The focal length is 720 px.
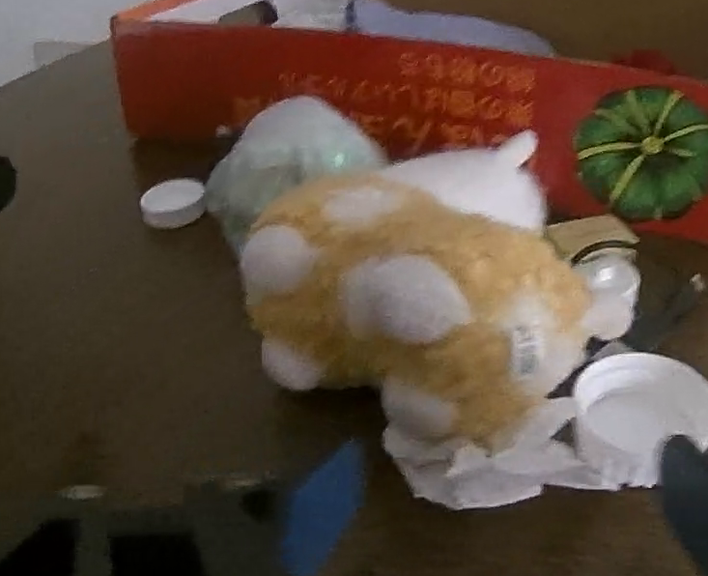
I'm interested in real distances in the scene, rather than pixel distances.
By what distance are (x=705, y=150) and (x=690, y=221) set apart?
1.31 inches

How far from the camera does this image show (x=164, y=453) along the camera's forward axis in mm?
207

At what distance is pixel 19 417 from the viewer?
224 millimetres

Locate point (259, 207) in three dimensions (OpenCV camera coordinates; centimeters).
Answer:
(-3.3, -2.7, 24.2)

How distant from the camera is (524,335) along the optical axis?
0.155 meters

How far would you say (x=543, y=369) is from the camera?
0.157 metres

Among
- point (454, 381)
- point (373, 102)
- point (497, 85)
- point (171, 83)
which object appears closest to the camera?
point (454, 381)

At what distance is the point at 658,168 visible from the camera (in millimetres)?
266

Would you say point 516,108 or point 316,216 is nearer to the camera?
point 316,216

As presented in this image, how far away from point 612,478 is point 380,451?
0.065 meters

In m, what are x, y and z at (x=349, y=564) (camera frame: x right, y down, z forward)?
(-0.003, 0.069, 0.171)

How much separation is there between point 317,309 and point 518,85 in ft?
0.482

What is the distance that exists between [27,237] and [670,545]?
30.4cm

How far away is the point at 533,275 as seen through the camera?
160 mm

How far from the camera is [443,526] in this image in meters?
0.178

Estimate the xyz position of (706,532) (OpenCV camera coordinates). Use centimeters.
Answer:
(5.0, 3.7, 9.2)

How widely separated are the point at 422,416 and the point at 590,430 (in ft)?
0.166

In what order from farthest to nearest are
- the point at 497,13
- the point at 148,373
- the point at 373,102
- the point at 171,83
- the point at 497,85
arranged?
the point at 497,13 > the point at 171,83 > the point at 373,102 > the point at 497,85 > the point at 148,373

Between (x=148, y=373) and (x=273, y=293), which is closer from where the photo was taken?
(x=273, y=293)

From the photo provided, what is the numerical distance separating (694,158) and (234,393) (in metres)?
0.193

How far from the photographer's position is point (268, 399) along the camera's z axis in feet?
0.734

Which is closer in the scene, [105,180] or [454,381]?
[454,381]

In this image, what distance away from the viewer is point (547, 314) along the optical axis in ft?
0.515
